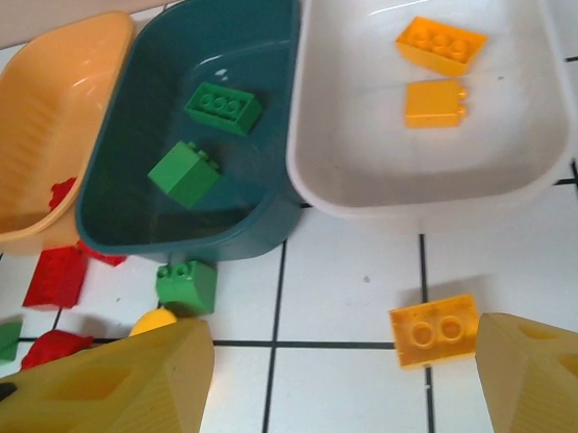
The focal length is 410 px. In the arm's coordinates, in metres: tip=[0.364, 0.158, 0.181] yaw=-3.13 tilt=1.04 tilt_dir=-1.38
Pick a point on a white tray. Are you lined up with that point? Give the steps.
White tray: pixel (548, 152)
Where the gripper would land if lowered straight down: (431, 398)
Offset right in the image ≈ 0.086 m
Offset up in the image ≈ 0.115 m
Image right, in the arm's axes = (cos(yaw), sin(yaw)) = (cos(-3.13), sin(-3.13)) = (-1.000, -0.012)
Image up, in the arm's axes = (-sin(yaw), cos(yaw)) = (0.012, -1.000)
Move = offset right × image right + offset up × image up = 0.086 × (-1.000, -0.012) + 0.115 × (0.012, -1.000) = (-0.085, -0.116) m
Goal = tip + move = (0.364, 0.158) + (-0.085, -0.116) = (0.279, 0.042) m
Length of the move = √((-0.085)² + (-0.116)²) = 0.144 m
Lined up (within 0.02 m)? 0.144 ≥ 0.02, so no
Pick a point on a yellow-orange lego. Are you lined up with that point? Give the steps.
Yellow-orange lego: pixel (433, 331)
Where the gripper would land if lowered straight down: (431, 398)
Offset right in the image ≈ 0.008 m
Offset up in the image ≈ 0.031 m
Image right, in the arm's axes = (cos(yaw), sin(yaw)) = (cos(-3.13), sin(-3.13)) = (-1.000, -0.012)
Image up, in the arm's axes = (-sin(yaw), cos(yaw)) = (0.012, -1.000)
Move = offset right × image right + offset up × image up = 0.008 × (-1.000, -0.012) + 0.031 × (0.012, -1.000) = (-0.008, -0.031) m
Goal = tip + move = (0.364, 0.158) + (-0.008, -0.031) = (0.356, 0.127) m
Length of the move = √((-0.008)² + (-0.031)²) = 0.032 m
Lined up (within 0.02 m)? 0.032 ≥ 0.02, so no
